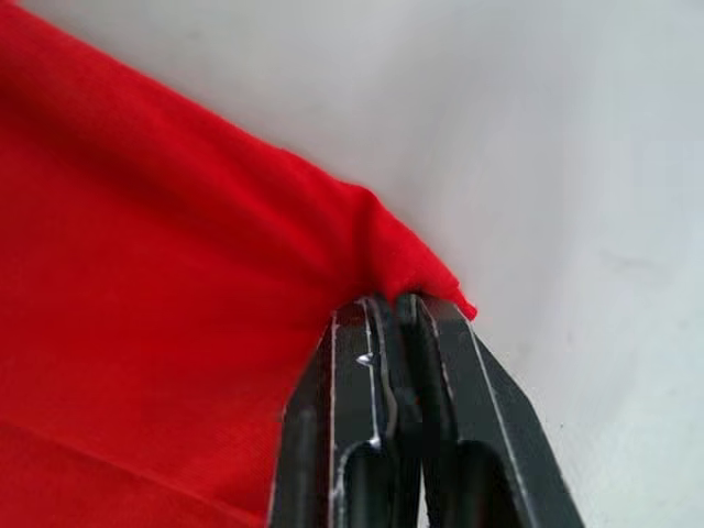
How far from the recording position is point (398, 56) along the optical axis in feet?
0.307

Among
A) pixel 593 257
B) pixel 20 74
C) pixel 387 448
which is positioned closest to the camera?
pixel 387 448

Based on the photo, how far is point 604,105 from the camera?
99mm

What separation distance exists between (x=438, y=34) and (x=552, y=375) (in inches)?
3.33

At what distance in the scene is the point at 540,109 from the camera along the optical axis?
0.318 ft

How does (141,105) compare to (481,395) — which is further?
(141,105)

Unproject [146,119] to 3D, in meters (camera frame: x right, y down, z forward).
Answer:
(-0.040, -0.028, 0.084)

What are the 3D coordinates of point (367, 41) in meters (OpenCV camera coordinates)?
(0.004, -0.048, 0.092)

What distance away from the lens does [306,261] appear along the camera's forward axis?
9.3 cm

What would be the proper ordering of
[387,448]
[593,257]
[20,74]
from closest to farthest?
[387,448]
[20,74]
[593,257]

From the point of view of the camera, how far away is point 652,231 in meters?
0.105

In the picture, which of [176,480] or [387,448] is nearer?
[387,448]

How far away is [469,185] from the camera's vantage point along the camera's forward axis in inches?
3.80

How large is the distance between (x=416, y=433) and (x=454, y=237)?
0.049 metres

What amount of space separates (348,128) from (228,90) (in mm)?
26

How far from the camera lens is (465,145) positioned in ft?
0.314

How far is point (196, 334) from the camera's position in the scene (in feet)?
0.315

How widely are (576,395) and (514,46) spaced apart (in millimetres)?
85

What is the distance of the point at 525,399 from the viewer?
6.2 cm

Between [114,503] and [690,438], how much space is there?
5.81 inches

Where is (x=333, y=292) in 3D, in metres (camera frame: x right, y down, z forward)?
(-0.004, 0.006, 0.094)

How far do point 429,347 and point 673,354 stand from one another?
0.083 meters

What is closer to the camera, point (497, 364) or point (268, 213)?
point (497, 364)
